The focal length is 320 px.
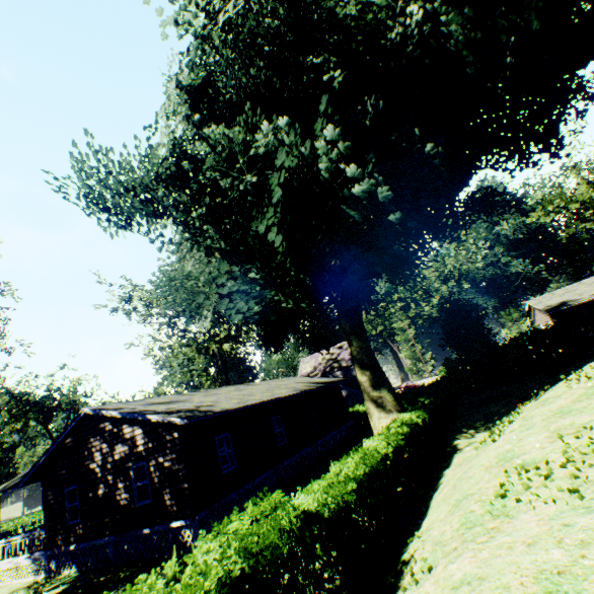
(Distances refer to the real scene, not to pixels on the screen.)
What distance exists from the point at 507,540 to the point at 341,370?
154 ft

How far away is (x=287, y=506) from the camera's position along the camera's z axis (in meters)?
5.89

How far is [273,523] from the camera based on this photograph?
18.0ft

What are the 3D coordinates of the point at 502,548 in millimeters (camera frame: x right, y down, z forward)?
(2751, 3385, 4540)

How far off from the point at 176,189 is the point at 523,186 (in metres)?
86.9

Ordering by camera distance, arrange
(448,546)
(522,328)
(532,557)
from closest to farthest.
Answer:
(532,557)
(448,546)
(522,328)

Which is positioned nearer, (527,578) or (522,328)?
(527,578)

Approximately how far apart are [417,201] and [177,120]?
36.1ft

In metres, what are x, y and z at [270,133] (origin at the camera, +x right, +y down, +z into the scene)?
(-0.89, -5.31, 10.36)

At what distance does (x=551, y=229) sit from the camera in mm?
75323

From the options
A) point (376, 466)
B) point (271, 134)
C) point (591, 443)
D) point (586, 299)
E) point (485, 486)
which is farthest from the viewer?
point (586, 299)

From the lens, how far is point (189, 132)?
1343 cm

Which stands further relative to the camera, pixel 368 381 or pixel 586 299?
pixel 586 299

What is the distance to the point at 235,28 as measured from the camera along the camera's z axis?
11729 millimetres

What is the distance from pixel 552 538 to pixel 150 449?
13964 mm

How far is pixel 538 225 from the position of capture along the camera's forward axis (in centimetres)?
7865

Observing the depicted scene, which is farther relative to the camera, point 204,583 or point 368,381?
point 368,381

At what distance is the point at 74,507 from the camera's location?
692 inches

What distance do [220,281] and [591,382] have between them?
1552 cm

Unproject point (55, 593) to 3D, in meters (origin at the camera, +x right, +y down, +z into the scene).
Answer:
(-9.53, 11.65, 12.72)

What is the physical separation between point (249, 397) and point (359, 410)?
65.6 feet

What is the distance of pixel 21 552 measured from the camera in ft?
55.5

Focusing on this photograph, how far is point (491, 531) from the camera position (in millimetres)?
5016
